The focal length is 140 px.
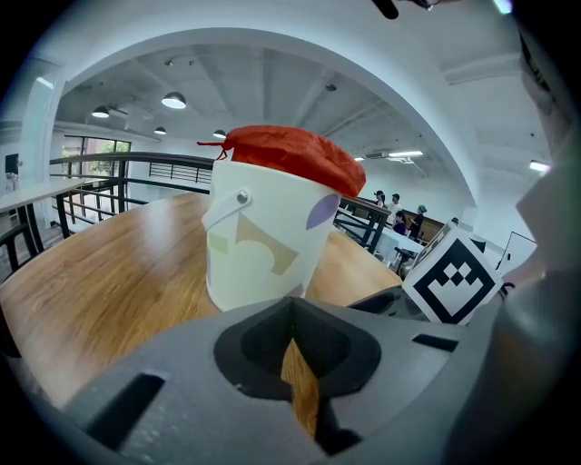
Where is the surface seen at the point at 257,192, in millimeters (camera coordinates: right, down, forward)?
(-30, -35, 117)

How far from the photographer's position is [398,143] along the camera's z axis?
134.50 inches

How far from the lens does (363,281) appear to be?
355mm

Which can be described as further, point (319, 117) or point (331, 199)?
point (319, 117)

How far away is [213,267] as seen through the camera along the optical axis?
0.16 m

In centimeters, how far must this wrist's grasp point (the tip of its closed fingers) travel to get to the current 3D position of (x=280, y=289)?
5.7

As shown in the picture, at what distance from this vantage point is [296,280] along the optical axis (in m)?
0.17

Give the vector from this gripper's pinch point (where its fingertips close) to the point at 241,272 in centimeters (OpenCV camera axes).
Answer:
(-6.2, -0.8, 3.5)

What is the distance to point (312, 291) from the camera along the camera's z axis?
273mm

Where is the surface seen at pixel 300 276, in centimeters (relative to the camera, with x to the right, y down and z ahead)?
(1.3, 5.8, 17.0)

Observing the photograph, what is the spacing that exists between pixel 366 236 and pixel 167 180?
839.1 centimetres

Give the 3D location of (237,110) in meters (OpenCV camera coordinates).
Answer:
(-2.169, -4.917, 4.320)

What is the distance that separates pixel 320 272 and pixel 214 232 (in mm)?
287

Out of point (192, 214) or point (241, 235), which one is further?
point (192, 214)

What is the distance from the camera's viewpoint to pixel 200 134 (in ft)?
15.95

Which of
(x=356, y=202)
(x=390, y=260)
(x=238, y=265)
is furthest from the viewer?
(x=390, y=260)

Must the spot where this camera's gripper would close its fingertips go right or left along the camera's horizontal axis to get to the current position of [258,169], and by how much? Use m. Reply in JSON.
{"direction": "left", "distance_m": 0.036}

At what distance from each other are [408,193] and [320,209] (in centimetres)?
607.2

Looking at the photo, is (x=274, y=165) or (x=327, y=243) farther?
(x=327, y=243)

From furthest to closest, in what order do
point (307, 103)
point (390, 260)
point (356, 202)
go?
point (307, 103) > point (390, 260) > point (356, 202)

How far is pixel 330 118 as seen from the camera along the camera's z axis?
3781mm

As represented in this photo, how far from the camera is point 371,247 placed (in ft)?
4.63

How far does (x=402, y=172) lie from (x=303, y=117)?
4361mm

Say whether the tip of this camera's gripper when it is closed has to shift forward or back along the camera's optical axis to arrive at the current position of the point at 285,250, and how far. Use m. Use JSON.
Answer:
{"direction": "forward", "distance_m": 0.030}

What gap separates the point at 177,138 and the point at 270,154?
26.812 feet

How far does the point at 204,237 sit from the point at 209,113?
7.04 meters

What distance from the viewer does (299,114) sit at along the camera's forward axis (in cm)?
410.4
